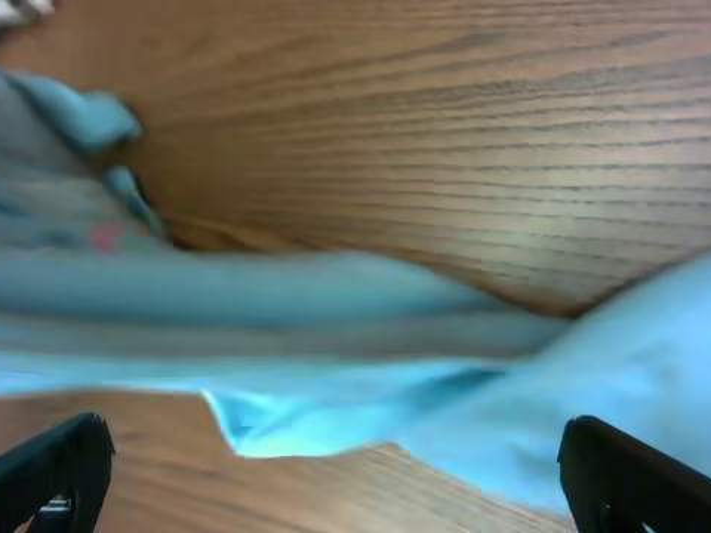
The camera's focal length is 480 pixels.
Between the point at (329, 71) and the point at (28, 464), which is further from where the shot was taken?
A: the point at (329, 71) B: the point at (28, 464)
A
Compared with the point at (548, 317), is the point at (363, 205) closer to the camera?
A: No B: Yes
A
Measure how far the point at (533, 123) and the point at (316, 184) are from each other.
A: 9.6 in B: 19.3 in C: 2.4 in D: 4.8 in
D
does the camera sit more than 19 in from the point at (533, 123)
A: No B: Yes
A
Not the pixel distance, the real one: how far is the point at (548, 317) from the point at (329, 71)?
A: 14.5 in B: 7.1 in
B
